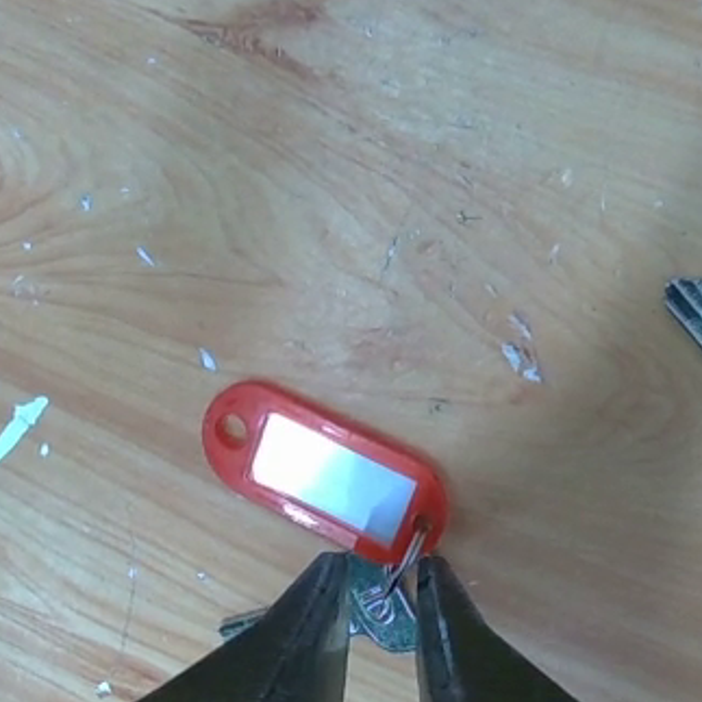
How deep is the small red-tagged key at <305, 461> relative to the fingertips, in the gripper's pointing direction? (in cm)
2.0 centimetres

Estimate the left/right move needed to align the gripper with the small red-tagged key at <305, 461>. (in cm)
1.4 centimetres left

